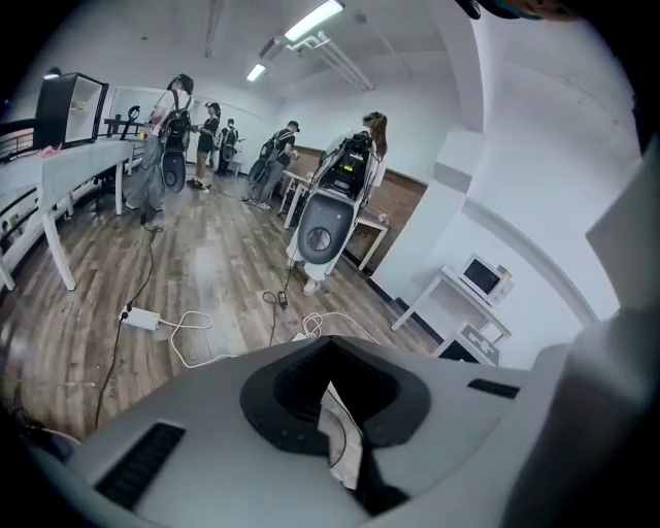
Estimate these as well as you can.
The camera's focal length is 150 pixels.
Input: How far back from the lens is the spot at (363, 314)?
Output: about 143.0 centimetres
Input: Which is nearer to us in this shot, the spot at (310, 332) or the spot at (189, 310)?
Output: the spot at (189, 310)
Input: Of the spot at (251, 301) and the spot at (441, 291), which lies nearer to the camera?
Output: the spot at (251, 301)
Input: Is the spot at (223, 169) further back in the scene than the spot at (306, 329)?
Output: yep
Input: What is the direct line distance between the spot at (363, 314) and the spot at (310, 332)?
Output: about 62.0 centimetres
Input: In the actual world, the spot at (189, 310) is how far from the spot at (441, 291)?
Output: about 222.9 centimetres
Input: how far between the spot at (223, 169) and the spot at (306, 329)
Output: about 504.2 centimetres
